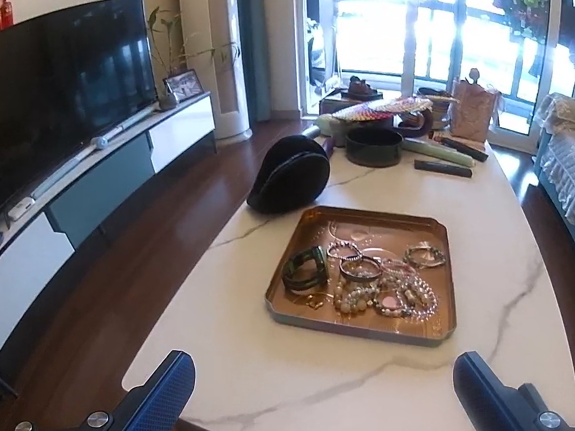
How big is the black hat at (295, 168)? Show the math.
Physical span ≈ 16.3 cm
Opposite edges: (276, 215), (309, 136)
Apparent span = √((309 − 276)² + (215 − 136)²) = 86 px
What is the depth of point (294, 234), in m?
0.509
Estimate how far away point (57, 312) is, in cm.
89.6
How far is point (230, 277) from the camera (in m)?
0.465
